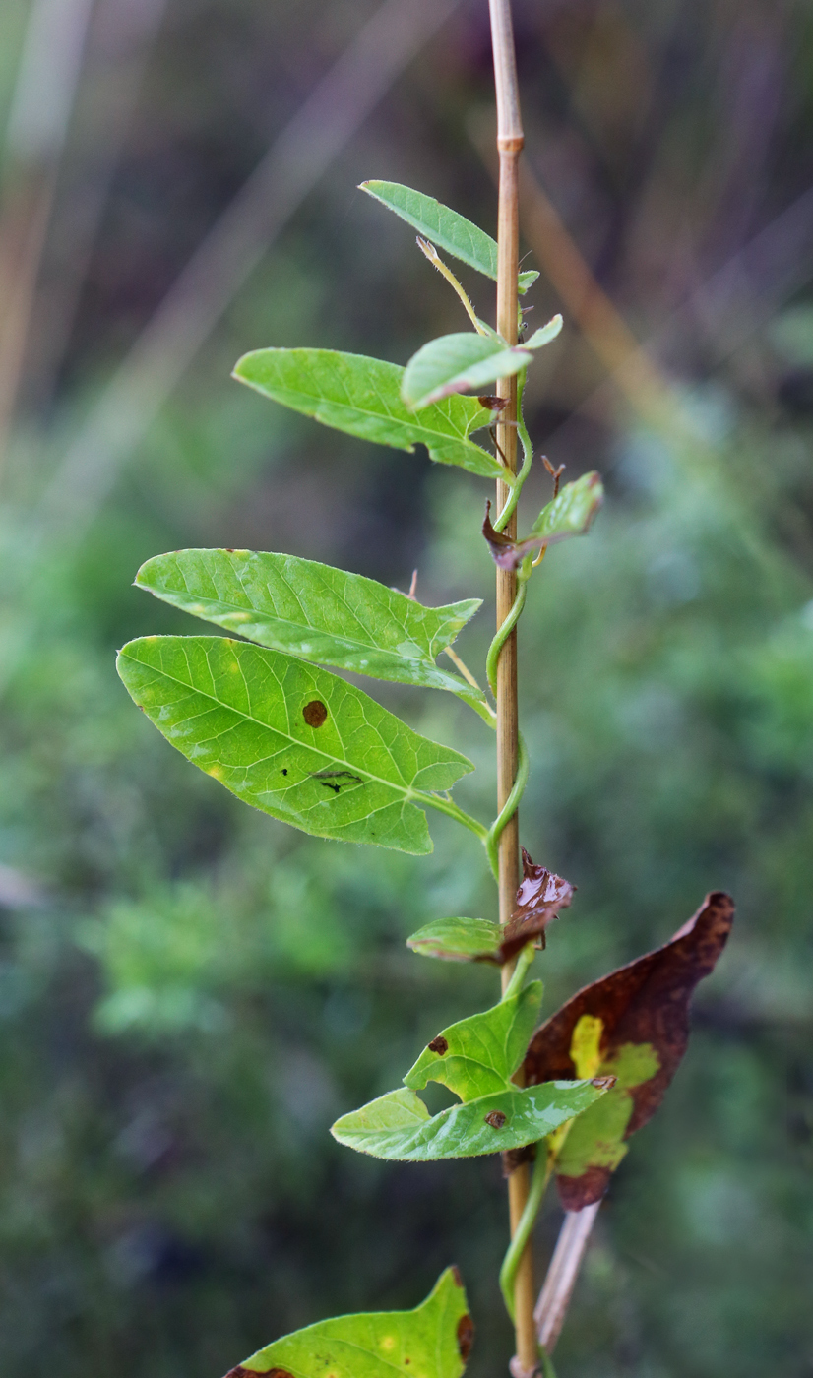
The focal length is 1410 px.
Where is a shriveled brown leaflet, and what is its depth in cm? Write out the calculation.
Location: (637, 1020)
Edge pixels: (560, 1191), (719, 891)
Span in pixels = √((719 − 560)² + (1191 − 891)²) = 340 px
Real span ≈ 4.2 cm
Depth = focal length × real span / span in pixels = 1410 × 4.2 / 340 = 17.4 cm
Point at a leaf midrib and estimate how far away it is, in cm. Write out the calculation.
Location: (285, 734)
Edge pixels: (120, 652), (429, 801)
Span in pixels = √((429 − 120)² + (801 − 652)²) = 343 px
Real span ≈ 3.9 cm
Depth = focal length × real span / span in pixels = 1410 × 3.9 / 343 = 16.0 cm
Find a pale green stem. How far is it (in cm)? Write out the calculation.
Location: (526, 1223)
Edge pixels: (509, 1315), (543, 1140)
Span in pixels = √((543 − 509)² + (1315 − 1140)²) = 178 px
Real span ≈ 2.1 cm
Depth = focal length × real span / span in pixels = 1410 × 2.1 / 178 = 16.6 cm
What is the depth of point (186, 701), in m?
0.16
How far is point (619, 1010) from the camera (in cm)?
17.3
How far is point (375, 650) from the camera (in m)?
0.16
